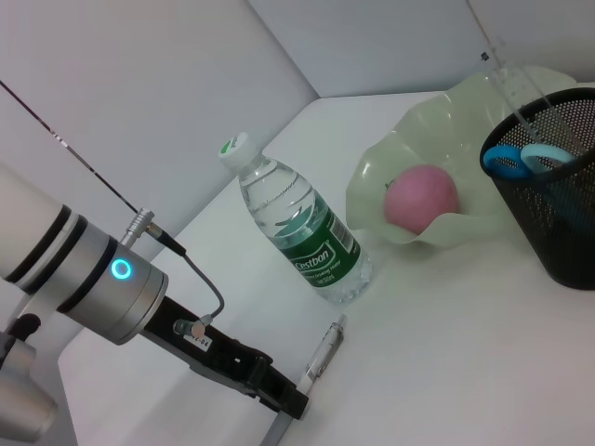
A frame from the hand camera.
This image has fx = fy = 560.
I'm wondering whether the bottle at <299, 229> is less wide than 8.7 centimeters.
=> yes
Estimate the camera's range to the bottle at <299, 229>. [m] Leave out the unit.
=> 0.472
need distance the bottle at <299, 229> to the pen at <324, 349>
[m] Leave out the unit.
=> 0.104
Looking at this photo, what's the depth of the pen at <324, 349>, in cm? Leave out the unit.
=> 47.5
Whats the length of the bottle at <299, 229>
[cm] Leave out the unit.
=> 18.0
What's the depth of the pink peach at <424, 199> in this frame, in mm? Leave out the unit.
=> 475
